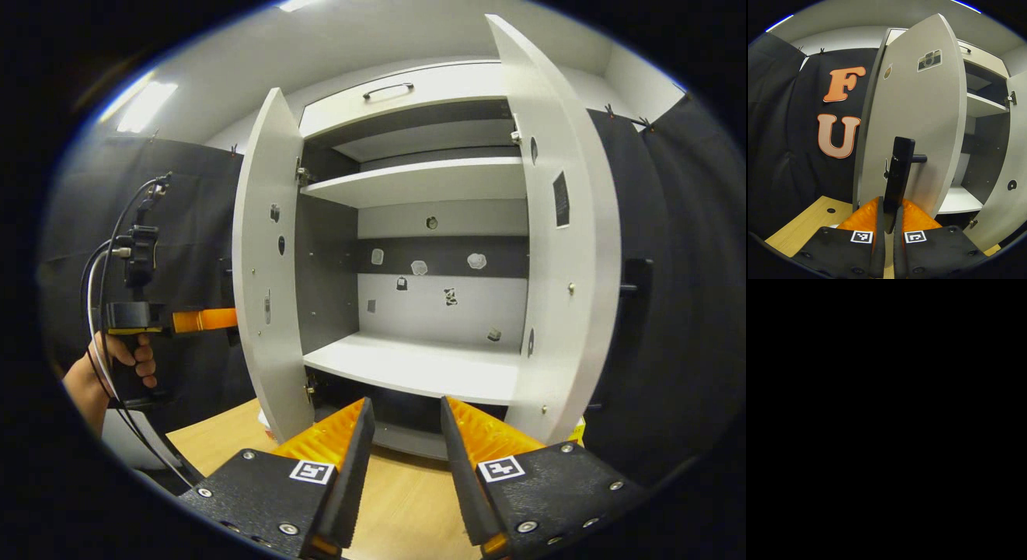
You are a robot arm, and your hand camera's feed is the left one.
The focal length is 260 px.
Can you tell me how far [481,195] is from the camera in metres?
0.47

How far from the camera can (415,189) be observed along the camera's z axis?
48.9 centimetres

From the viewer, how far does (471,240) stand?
54.4 centimetres

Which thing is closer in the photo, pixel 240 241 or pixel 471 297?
pixel 240 241

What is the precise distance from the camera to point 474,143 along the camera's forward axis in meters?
0.49

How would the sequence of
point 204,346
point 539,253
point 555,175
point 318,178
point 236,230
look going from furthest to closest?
point 204,346, point 318,178, point 236,230, point 539,253, point 555,175

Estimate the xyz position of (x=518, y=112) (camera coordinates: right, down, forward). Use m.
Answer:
(0.171, -0.245, 0.202)

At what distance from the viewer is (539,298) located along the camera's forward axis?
0.715 ft

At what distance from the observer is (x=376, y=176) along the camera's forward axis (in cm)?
42.4

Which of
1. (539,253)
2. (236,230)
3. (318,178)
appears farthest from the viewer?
(318,178)

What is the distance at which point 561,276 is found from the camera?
0.13 meters

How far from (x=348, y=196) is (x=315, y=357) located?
17.19 inches

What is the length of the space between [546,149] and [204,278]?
1.14 meters

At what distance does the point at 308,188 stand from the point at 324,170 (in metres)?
0.10

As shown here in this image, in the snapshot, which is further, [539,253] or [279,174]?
[279,174]

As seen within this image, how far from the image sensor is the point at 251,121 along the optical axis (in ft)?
4.02

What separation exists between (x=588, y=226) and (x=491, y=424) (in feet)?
0.40

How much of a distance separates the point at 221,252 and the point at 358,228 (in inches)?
26.25

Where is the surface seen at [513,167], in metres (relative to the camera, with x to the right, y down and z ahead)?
(0.210, -0.200, 0.304)

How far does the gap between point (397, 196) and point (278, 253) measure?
0.981 ft

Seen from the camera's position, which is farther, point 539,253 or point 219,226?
point 219,226

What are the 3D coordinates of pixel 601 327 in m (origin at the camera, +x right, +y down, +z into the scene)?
(0.106, 0.025, 0.078)

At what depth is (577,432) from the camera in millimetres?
172
